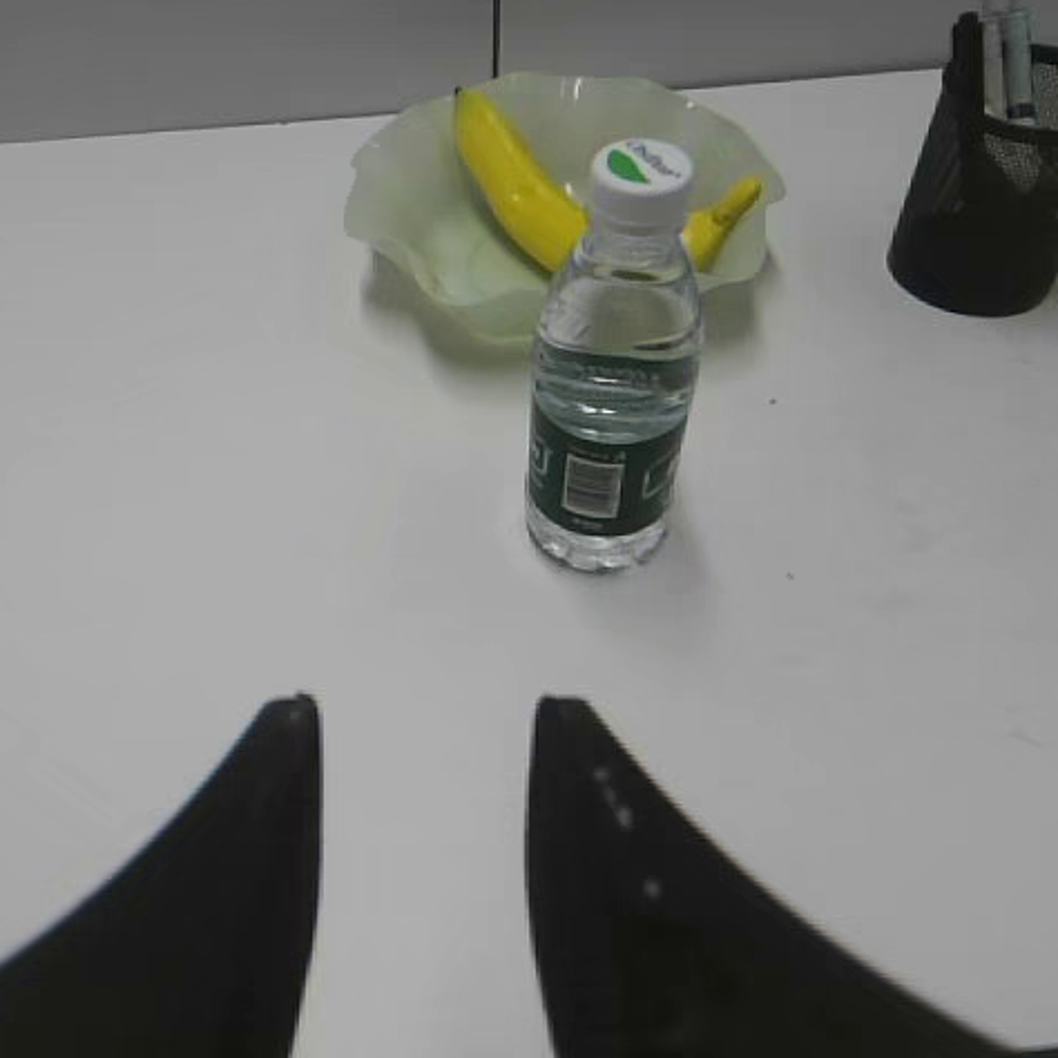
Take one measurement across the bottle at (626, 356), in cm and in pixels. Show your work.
Actual size ≈ 5.5 cm
Endpoints: (537, 341), (698, 368)
Apparent size = sqrt((698 - 537)^2 + (368 - 341)^2) = 163 px
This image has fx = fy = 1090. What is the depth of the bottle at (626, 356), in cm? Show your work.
Distance = focal length * actual size / apparent size = 1090 * 5.5 / 163 = 36.8 cm
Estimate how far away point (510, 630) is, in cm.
42.6
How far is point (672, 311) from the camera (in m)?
0.357
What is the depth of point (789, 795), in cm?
37.4
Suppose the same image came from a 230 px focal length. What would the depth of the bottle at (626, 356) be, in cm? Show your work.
Distance = focal length * actual size / apparent size = 230 * 5.5 / 163 = 7.8 cm
